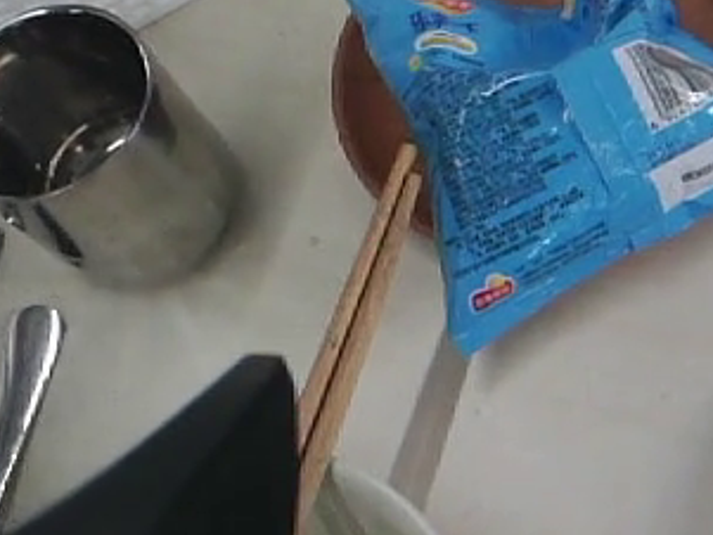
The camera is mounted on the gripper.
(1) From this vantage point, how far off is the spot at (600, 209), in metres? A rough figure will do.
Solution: 0.34 metres
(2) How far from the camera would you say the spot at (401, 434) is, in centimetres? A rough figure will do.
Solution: 37 centimetres
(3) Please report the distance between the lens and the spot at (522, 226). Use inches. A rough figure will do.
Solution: 13 inches
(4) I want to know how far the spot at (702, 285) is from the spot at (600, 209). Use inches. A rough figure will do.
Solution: 2 inches
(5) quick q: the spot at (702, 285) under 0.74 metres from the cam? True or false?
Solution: true
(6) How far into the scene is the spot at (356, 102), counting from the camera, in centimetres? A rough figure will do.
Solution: 41 centimetres
